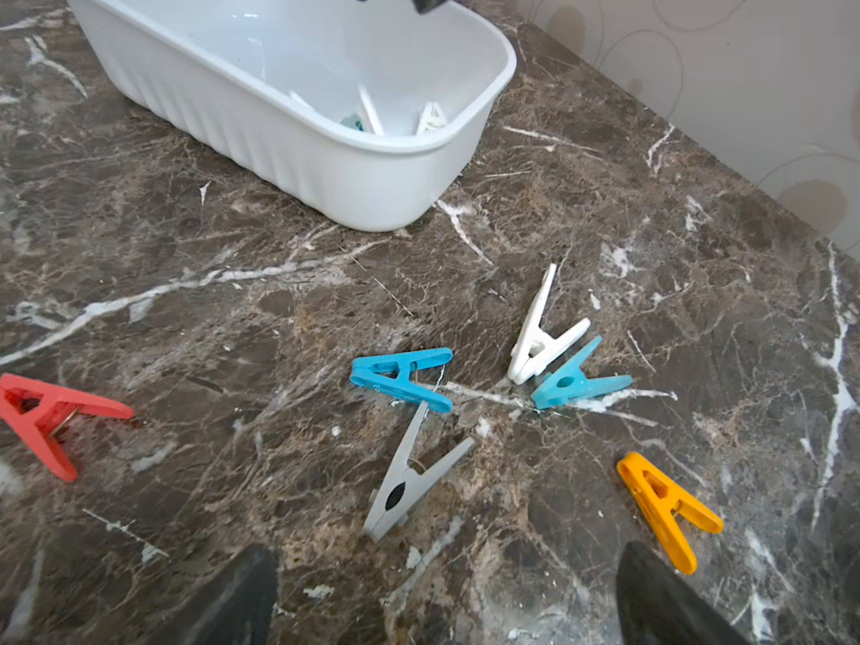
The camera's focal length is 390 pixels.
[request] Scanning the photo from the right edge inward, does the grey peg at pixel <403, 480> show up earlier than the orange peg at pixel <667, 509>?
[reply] no
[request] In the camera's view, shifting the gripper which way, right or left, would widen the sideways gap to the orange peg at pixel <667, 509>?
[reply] left
